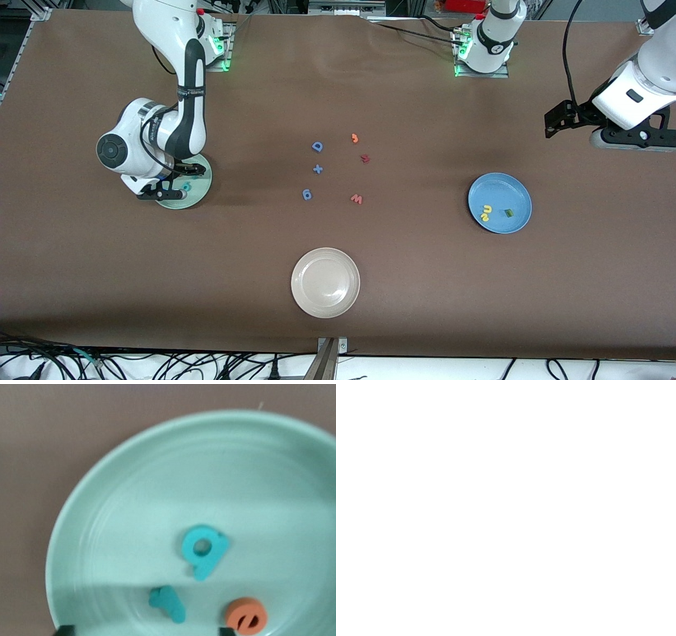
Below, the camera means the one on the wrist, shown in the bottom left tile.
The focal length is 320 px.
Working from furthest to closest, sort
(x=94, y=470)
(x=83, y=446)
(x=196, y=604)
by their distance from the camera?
(x=196, y=604), (x=83, y=446), (x=94, y=470)

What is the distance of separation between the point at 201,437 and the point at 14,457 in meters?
0.11

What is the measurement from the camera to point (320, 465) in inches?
6.56

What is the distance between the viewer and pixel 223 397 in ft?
0.56

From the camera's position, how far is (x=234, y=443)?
0.17 metres

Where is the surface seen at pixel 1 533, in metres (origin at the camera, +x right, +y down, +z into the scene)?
(-0.103, 0.015, 0.197)

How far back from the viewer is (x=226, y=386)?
16.8cm

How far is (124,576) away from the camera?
19.8 cm

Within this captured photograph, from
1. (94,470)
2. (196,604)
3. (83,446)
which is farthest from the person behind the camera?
(196,604)

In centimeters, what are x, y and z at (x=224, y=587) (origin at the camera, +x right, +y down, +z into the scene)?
(3.6, 5.0, 20.1)

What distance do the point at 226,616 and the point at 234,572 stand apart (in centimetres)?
3.2

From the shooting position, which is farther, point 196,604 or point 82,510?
point 196,604

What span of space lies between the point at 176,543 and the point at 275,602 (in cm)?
7.7

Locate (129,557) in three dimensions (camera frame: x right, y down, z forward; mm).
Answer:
(-23, 29, 194)

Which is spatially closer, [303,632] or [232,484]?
[232,484]

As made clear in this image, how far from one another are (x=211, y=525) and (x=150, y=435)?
6.7cm

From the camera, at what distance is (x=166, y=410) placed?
6.80 inches

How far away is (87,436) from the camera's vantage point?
178 mm

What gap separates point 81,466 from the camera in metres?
0.18

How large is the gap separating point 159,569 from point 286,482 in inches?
3.55

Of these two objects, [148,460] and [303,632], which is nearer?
[148,460]

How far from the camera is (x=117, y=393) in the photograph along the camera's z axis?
17.0 centimetres

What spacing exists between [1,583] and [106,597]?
0.236ft
